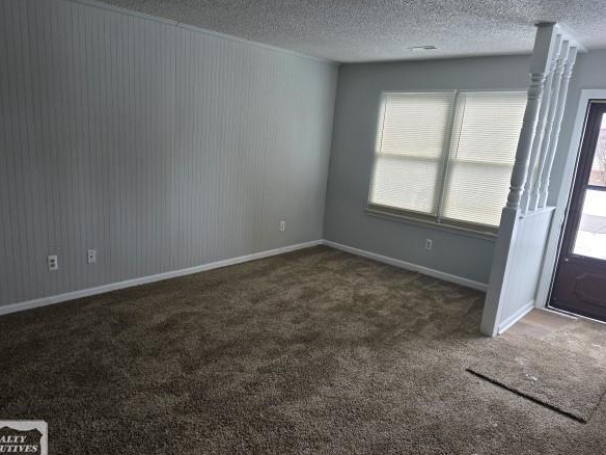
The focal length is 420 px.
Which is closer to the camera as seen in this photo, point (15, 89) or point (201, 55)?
point (15, 89)

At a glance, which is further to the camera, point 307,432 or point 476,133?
point 476,133

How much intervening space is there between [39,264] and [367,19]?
3.10m

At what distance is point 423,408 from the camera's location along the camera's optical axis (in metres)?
2.41

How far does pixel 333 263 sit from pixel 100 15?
334cm

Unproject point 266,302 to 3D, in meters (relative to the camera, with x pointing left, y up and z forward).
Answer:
(0.32, -0.66, 3.67)

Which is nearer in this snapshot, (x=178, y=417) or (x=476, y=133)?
(x=178, y=417)

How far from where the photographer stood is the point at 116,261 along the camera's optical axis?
12.0ft

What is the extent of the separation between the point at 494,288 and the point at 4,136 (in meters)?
3.77

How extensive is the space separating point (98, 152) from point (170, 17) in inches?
49.8

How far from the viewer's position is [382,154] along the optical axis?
199 inches

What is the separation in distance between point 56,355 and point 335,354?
5.90ft

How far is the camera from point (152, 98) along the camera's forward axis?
361 centimetres

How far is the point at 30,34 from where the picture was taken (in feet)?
9.42

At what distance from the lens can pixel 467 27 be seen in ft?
10.3

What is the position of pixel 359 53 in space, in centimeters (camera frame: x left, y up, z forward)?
(-59, 183, 441)

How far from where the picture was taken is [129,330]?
2.99m

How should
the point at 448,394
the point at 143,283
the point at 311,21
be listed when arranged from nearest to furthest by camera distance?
the point at 448,394 < the point at 311,21 < the point at 143,283

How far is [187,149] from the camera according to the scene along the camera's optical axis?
13.0 ft

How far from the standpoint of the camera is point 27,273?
10.3 ft

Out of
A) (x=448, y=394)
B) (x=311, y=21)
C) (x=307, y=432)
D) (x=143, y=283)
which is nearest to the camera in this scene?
(x=307, y=432)

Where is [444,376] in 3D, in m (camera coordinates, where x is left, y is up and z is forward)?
(-0.92, -0.97, 2.77)

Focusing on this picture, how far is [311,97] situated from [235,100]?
3.87ft
